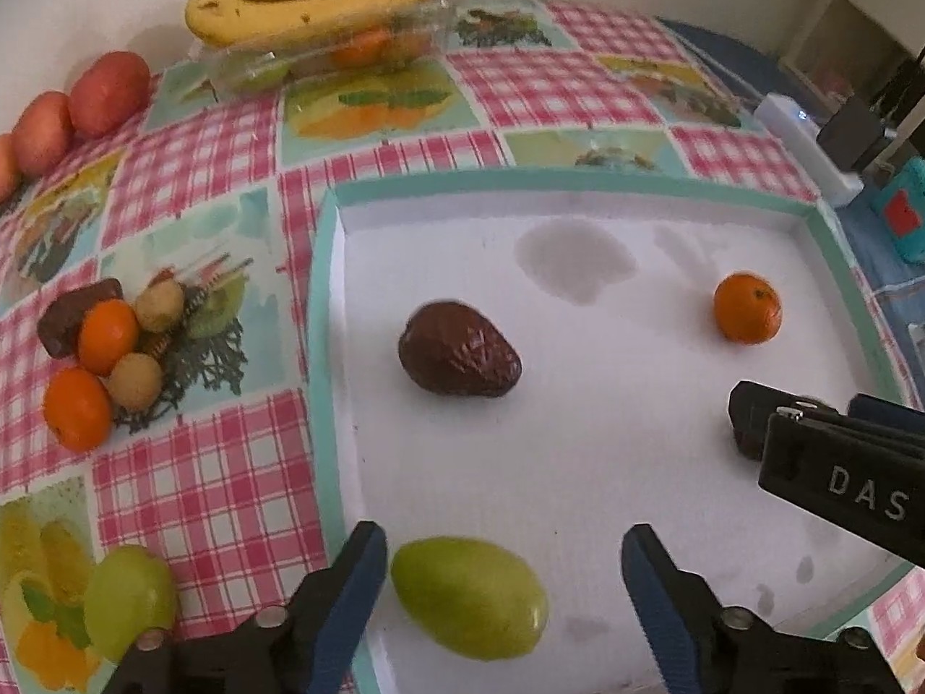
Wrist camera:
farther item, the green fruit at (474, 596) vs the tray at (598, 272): tray
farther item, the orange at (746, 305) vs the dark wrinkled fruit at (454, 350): orange
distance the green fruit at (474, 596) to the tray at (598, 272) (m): 0.156
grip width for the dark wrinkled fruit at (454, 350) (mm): 44
